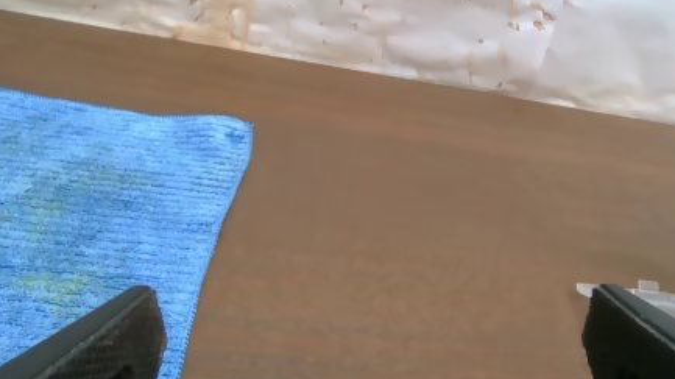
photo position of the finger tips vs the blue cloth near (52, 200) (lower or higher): lower
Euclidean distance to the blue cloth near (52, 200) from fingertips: 31.1cm
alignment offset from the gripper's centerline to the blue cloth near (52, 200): left by 21.7cm and down by 11.5cm
